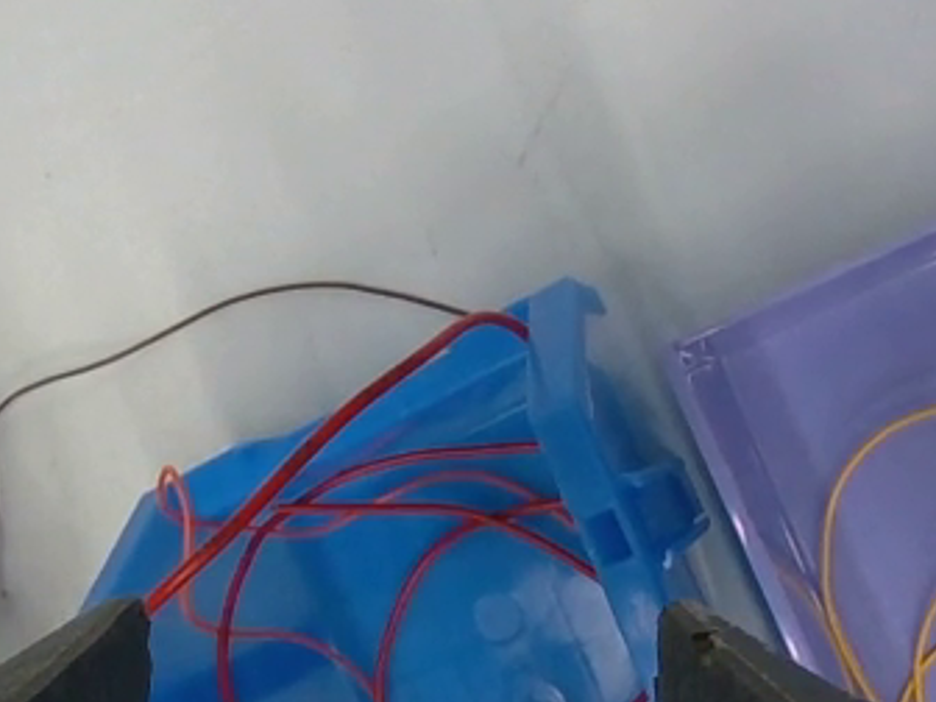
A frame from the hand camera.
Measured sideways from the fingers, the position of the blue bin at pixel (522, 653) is 3.9 centimeters right.
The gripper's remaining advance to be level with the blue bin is 10.4 centimeters.
